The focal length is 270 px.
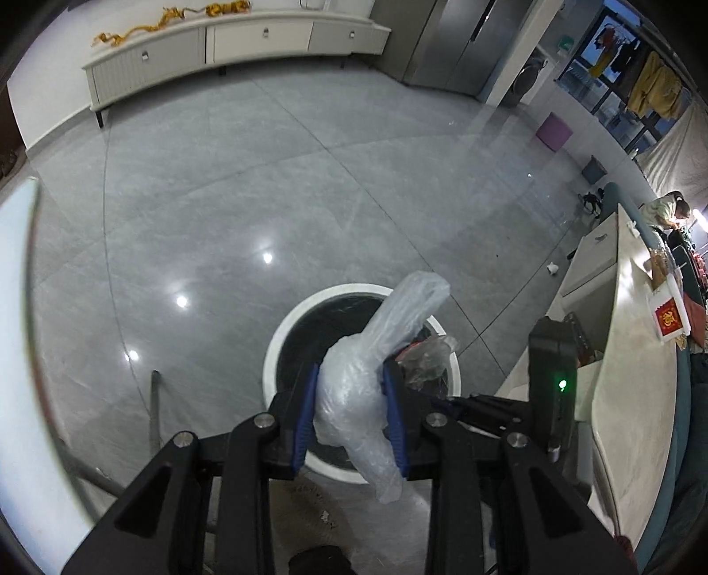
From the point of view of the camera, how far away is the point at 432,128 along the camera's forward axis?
1180mm

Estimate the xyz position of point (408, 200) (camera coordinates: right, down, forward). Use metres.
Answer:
(0.193, -0.324, 0.849)

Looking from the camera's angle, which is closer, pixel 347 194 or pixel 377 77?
pixel 347 194

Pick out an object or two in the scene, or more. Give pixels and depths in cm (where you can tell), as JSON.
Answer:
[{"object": "white-rimmed trash bin", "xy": [283, 336], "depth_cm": 30.1}, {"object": "crumpled clear plastic bag", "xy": [369, 376]}]

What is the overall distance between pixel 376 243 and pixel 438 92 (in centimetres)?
174.2

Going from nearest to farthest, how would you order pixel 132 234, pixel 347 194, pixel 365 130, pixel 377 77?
pixel 132 234 → pixel 347 194 → pixel 365 130 → pixel 377 77

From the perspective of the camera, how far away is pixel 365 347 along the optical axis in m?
0.116

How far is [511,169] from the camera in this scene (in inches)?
49.61

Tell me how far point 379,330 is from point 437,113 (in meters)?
1.725

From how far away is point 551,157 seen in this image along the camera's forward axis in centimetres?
180.3

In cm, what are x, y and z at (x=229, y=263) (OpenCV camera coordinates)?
(-28.7, -8.2, 60.2)

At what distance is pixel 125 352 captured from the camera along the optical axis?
447 mm

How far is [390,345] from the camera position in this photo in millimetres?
115

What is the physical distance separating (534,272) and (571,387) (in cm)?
102.6

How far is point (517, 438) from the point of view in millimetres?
63

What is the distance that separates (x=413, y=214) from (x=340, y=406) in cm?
81.4

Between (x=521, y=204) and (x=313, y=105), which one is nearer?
(x=313, y=105)

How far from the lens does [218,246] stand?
2.013 feet
